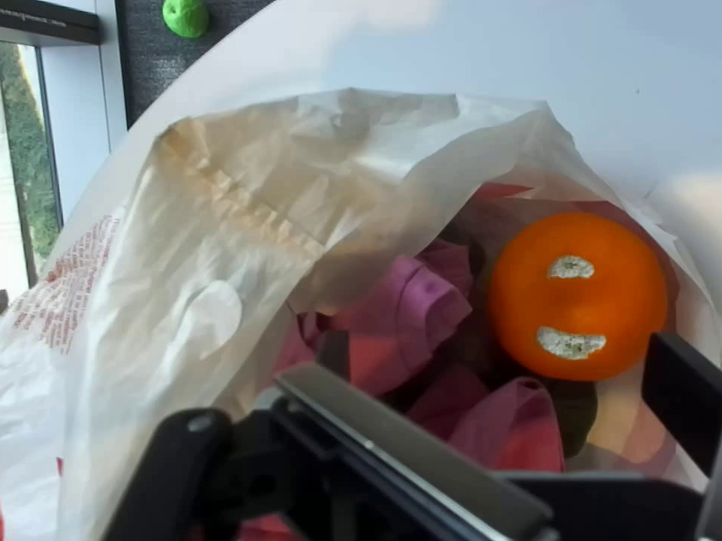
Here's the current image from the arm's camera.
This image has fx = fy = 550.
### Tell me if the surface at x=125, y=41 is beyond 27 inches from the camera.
Yes.

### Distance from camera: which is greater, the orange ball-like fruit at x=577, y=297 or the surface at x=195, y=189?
The orange ball-like fruit at x=577, y=297.

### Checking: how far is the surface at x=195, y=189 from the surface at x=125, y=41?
51.9 inches.

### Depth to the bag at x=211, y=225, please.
7.4 inches.

